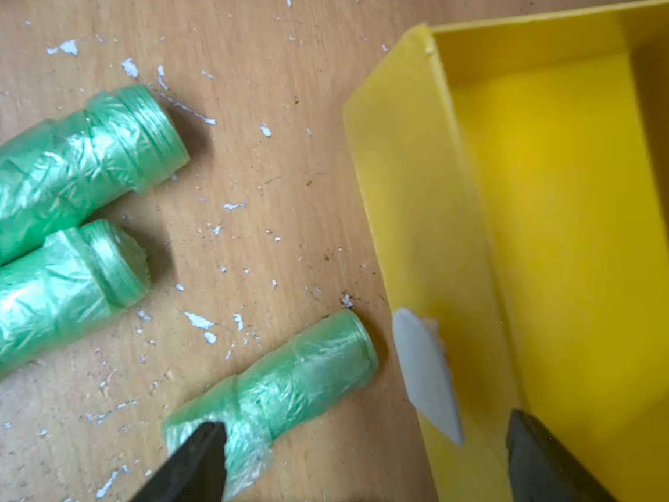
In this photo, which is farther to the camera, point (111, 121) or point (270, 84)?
point (270, 84)

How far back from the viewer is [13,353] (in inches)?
6.36

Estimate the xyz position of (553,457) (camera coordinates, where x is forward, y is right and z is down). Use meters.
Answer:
(0.078, 0.044, 0.038)

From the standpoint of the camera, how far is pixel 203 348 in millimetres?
210

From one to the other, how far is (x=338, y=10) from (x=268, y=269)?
153 mm

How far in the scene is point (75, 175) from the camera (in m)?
0.162

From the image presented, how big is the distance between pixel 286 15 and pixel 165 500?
222 mm

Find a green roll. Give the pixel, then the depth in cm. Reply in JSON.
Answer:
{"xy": [294, 385], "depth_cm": 19.2}

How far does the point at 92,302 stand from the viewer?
0.543ft

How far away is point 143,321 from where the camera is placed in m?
0.201

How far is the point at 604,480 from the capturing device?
185 millimetres

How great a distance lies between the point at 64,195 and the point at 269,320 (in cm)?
10.9

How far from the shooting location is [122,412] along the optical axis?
0.652 feet

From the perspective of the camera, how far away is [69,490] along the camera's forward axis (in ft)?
0.632

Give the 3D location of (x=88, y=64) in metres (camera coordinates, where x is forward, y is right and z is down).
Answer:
(0.189, -0.117, -0.084)

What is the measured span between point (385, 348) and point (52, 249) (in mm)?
176

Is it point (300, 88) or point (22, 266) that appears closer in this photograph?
point (22, 266)

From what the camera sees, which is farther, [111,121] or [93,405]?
[93,405]
